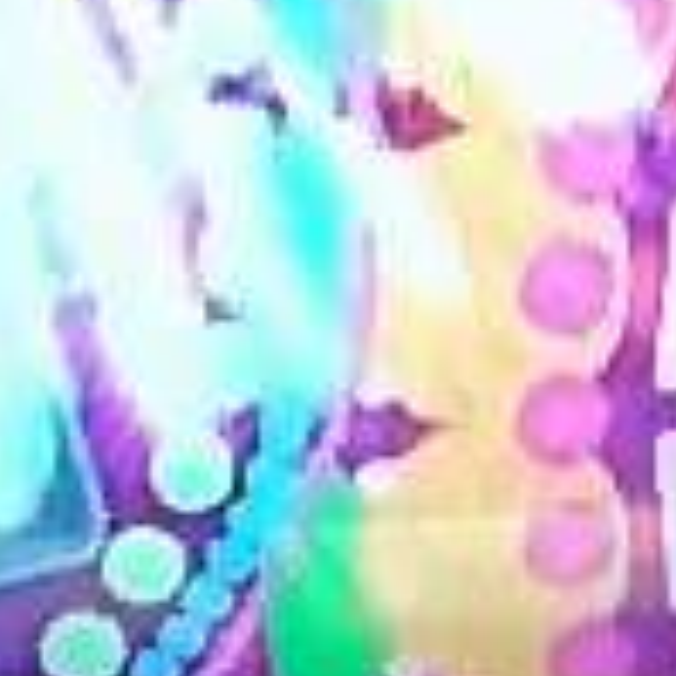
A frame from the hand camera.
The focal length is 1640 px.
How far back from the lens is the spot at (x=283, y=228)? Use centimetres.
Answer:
28.4 centimetres
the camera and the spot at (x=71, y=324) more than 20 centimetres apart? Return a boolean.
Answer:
True
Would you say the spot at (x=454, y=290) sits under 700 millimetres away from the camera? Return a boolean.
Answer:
True
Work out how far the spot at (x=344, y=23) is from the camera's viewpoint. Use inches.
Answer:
10.9 inches
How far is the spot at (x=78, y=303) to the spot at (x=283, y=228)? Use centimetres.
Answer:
3.7 centimetres
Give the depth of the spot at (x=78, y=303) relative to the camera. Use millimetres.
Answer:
283 millimetres
